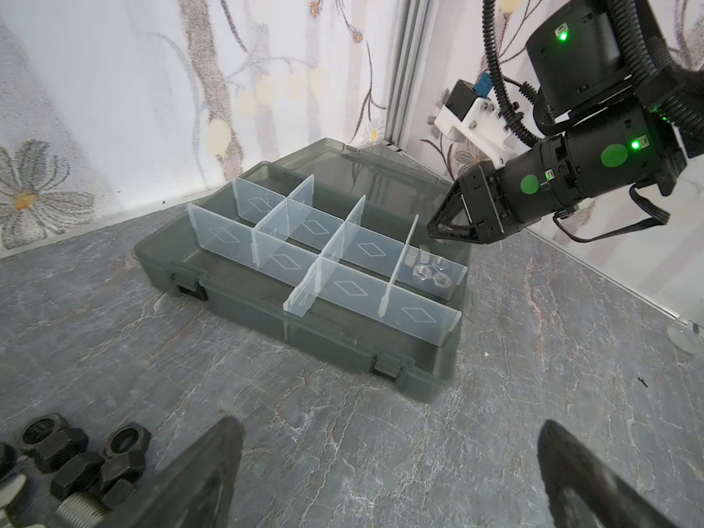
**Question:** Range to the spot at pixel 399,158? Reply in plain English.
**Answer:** 60 cm, roughly.

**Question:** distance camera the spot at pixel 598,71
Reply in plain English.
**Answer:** I'd say 17 cm.

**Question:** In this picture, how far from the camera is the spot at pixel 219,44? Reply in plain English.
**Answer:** Its depth is about 40 cm.

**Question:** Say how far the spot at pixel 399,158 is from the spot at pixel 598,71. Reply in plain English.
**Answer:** Around 44 cm.

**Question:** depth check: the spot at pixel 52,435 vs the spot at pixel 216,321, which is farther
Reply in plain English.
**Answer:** The spot at pixel 216,321 is the more distant one.

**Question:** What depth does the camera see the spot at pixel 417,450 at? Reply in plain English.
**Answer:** 24 cm, roughly.

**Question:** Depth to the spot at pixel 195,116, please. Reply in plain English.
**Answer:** Close to 42 cm.

